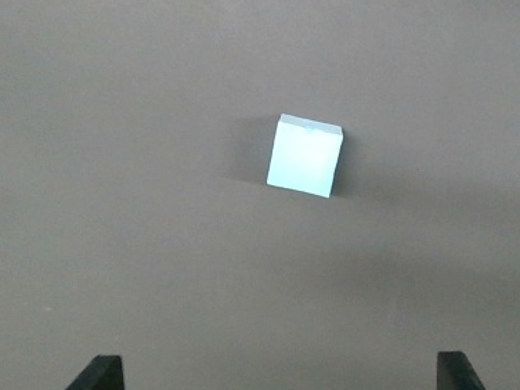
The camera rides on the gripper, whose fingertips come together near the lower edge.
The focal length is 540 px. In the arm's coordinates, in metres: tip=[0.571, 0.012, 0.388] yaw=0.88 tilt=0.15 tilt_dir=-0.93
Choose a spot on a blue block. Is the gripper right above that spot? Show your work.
Blue block: at (304, 155)
Spot straight below the gripper: (317, 172)
Gap right in the picture ≈ -0.011 m
Gap up in the picture ≈ 0.015 m
Picture right, in the arm's axes = (cos(yaw), sin(yaw)) = (cos(0.88), sin(0.88)) = (0.637, 0.771)
Picture up, in the arm's axes = (-sin(yaw), cos(yaw)) = (-0.771, 0.637)
Move = gap right × picture right + gap up × picture up = -0.011 × (0.637, 0.771) + 0.015 × (-0.771, 0.637) = (-0.019, 0.001) m
Target = tip + move = (0.571, 0.012) + (-0.019, 0.001) = (0.552, 0.013) m
Length of the move = √((-0.019)² + 0.001²) = 0.019 m
Lined up (within 0.02 m)? 0.019 < 0.02, so yes
